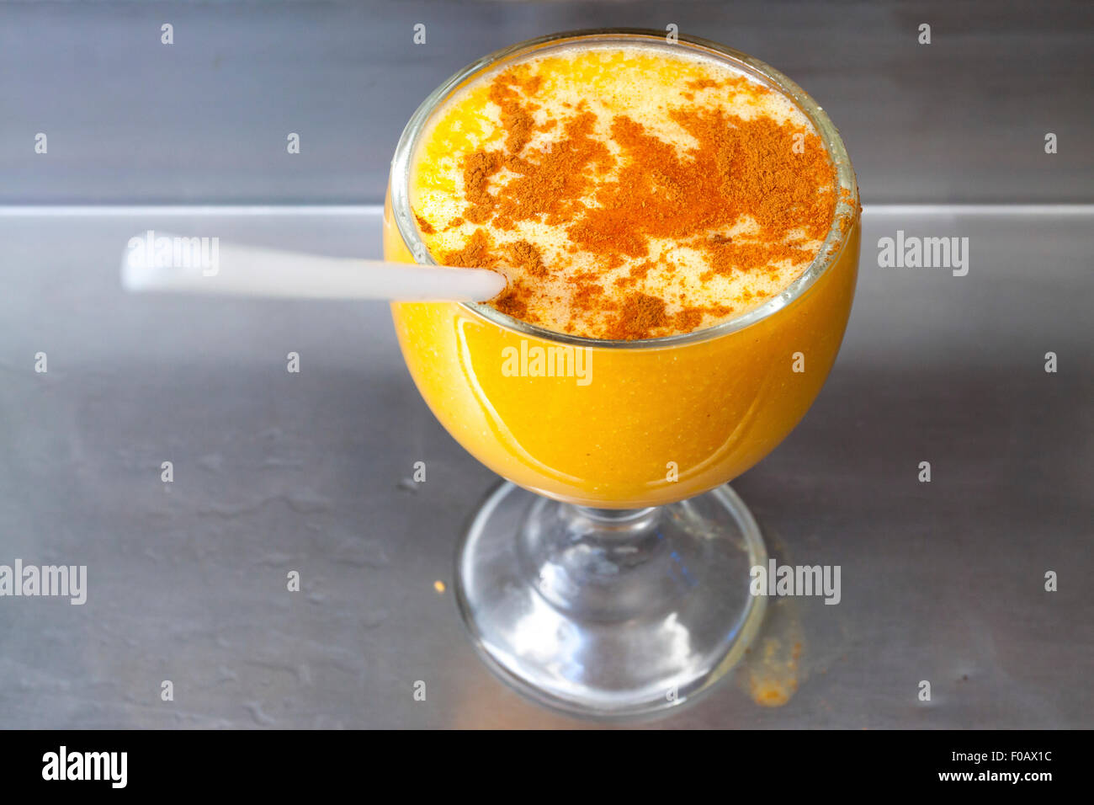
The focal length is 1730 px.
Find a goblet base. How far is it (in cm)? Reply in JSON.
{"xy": [609, 598], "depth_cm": 51.0}
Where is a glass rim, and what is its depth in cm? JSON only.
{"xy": [650, 39], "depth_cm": 43.5}
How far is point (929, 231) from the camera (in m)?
0.578
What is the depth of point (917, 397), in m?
0.546
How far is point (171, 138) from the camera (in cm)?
55.3
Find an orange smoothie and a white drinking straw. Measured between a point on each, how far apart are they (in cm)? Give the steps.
Orange smoothie: pixel (624, 264), depth ≈ 38.9 cm
White drinking straw: pixel (292, 274), depth ≈ 34.6 cm
Gap across the image ≈ 6.8 cm
Depth gap = 38.9 − 34.6 = 4.3 cm
Distance = √(gap across the image² + depth gap²) = √(6.8² + 4.3²) = 8.0 cm
